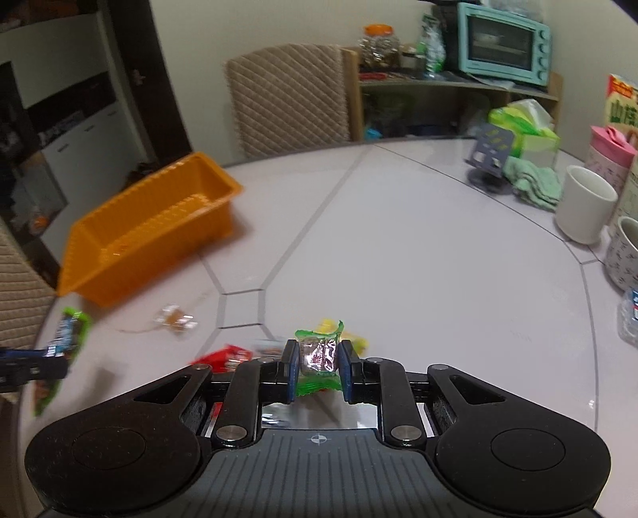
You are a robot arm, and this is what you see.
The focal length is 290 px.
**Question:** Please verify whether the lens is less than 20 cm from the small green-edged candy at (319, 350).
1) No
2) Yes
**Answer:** 2

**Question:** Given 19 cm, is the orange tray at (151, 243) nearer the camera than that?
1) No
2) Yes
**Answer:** 1

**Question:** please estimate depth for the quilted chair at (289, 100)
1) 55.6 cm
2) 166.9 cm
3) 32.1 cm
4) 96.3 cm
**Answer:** 4

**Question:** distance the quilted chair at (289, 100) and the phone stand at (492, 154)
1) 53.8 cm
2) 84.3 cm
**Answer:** 2

